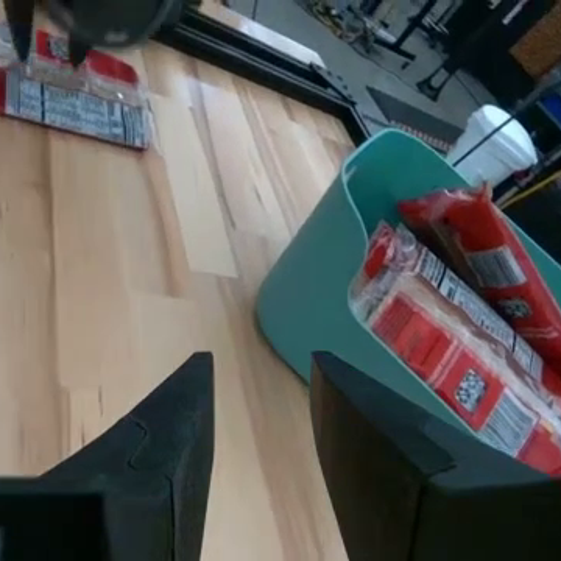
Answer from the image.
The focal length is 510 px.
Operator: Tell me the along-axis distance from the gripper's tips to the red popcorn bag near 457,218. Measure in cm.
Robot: 20.8
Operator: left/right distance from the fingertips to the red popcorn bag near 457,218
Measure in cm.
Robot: right 13.6
